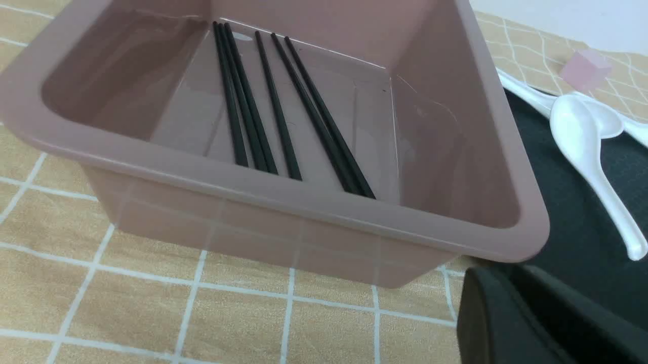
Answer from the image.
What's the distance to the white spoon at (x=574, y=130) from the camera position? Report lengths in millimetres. 402
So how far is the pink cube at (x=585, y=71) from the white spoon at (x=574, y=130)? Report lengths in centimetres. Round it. 16
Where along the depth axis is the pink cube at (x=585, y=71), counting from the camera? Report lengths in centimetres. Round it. 52
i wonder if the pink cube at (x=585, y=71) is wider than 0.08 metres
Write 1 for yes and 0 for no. 0
